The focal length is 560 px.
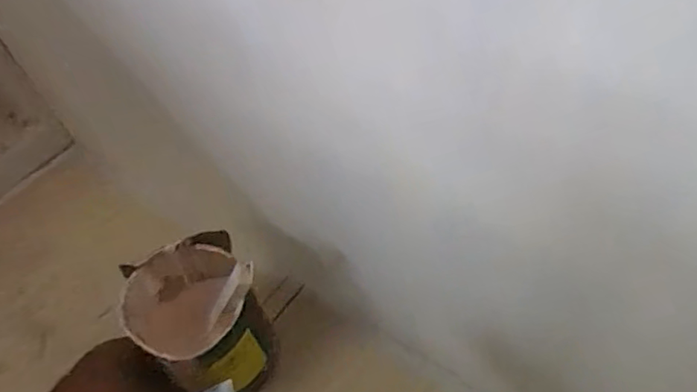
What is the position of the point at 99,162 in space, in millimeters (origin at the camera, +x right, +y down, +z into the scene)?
(-551, -78, 1319)

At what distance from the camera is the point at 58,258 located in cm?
115.3

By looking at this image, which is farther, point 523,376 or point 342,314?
point 342,314

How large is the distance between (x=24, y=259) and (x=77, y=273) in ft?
0.379

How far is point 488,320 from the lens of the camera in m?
0.895

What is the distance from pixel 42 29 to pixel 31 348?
22.77 inches

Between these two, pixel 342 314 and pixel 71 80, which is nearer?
pixel 342 314

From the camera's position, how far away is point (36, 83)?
4.049 ft

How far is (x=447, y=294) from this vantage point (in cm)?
92.0

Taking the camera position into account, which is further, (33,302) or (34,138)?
(34,138)

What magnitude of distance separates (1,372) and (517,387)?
0.833m

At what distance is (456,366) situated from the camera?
0.898m

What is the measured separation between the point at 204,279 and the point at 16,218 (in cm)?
56.8

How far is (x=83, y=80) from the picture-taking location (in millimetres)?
1206

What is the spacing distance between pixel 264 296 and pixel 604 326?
56.4cm

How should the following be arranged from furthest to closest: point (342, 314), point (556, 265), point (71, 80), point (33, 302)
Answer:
point (71, 80)
point (33, 302)
point (342, 314)
point (556, 265)

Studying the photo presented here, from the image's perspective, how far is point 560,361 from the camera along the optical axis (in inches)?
32.96

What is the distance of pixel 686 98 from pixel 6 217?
127.2 centimetres

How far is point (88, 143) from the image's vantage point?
1.329 metres

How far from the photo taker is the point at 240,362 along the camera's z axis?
0.842m

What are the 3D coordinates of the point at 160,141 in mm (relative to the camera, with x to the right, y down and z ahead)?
(-426, -127, 1335)

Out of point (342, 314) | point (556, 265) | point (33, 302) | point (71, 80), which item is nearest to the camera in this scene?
point (556, 265)

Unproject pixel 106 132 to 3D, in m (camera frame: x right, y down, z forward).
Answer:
(-0.537, -0.145, 1.318)
